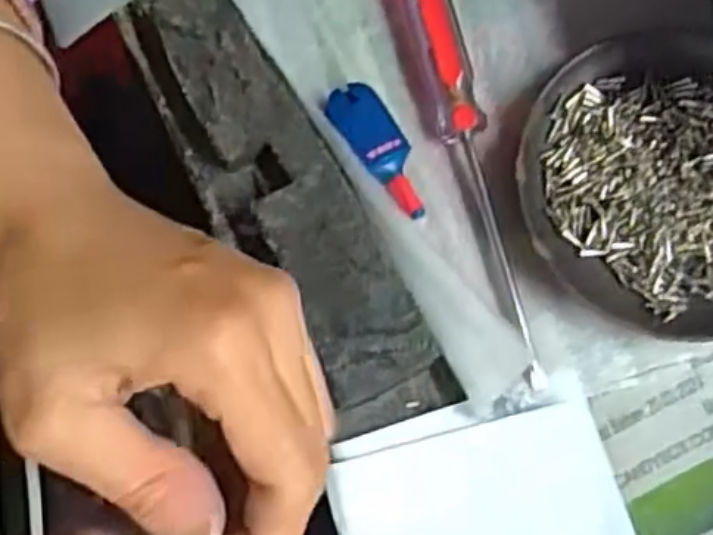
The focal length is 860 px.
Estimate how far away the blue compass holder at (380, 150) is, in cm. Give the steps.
Edges: (331, 92), (425, 213)
True span ≈ 5.9 cm
Span in the image = sqrt((425 - 331)^2 + (213 - 92)^2) = 153 px
Depth = focal length * true span / span in the image = 860 * 5.9 / 153 = 33.2 cm
